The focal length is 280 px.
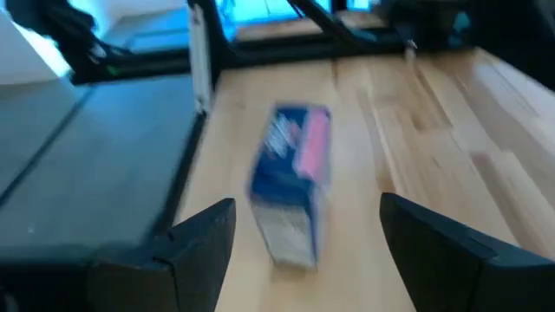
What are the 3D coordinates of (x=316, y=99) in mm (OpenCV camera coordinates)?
(48, -81, 400)

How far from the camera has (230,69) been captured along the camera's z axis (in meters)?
0.48

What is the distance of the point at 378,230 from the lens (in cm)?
25.9

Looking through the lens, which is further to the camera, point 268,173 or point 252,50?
point 252,50

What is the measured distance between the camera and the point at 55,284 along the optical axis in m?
0.04

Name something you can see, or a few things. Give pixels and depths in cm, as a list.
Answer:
- blue box [290, 181]: 15.9 cm

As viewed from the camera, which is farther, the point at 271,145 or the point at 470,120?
the point at 470,120

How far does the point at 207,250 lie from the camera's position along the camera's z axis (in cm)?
7.6

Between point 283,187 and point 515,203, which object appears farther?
point 515,203

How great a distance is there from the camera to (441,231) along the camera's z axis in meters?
0.07

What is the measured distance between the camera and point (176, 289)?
6.1cm

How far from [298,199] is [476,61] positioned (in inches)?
16.25

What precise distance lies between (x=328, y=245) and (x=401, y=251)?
0.573 ft

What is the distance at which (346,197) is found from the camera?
0.29 metres

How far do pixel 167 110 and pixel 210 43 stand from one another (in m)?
0.12

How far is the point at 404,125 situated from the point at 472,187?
10.5 centimetres

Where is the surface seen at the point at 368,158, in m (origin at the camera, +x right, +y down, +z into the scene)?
(0.098, 0.002, 0.317)

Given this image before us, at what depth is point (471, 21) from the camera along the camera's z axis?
7.60 inches
